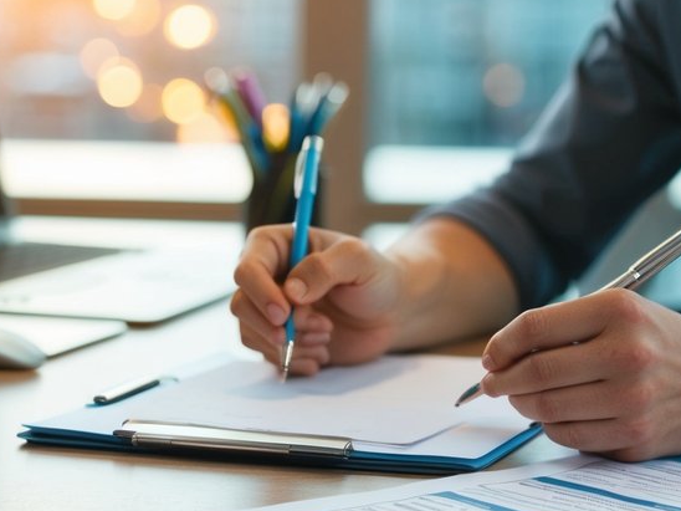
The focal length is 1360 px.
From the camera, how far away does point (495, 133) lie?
2856 mm

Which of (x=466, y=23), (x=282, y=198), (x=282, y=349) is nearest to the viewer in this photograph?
(x=282, y=349)

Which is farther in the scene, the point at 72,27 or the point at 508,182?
the point at 72,27

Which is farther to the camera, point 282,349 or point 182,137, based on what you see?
point 182,137

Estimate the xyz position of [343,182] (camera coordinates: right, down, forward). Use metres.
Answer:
(0.01, -0.15, 2.74)

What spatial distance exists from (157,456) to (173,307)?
0.54 metres

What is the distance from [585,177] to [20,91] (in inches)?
69.3

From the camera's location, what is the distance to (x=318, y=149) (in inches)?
49.1

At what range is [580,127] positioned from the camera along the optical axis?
156cm

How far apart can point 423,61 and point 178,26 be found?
0.53 m

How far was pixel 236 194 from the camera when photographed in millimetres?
2792

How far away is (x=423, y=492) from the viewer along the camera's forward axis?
0.77 meters

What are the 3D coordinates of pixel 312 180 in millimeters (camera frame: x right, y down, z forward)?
(-24, -63, 1151)

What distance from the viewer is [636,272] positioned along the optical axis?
3.01ft

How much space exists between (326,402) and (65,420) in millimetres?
187

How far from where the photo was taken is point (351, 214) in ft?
9.03

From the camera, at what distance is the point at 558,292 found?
1.56 metres

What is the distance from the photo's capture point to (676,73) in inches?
61.3

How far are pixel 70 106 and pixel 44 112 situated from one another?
0.19 ft

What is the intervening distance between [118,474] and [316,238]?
355 millimetres

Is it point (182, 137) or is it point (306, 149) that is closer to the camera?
point (306, 149)

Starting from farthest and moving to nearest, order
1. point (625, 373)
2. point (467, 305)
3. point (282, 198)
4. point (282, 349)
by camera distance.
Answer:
point (282, 198)
point (467, 305)
point (282, 349)
point (625, 373)

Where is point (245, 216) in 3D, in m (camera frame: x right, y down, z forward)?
(-0.12, -0.05, 1.69)
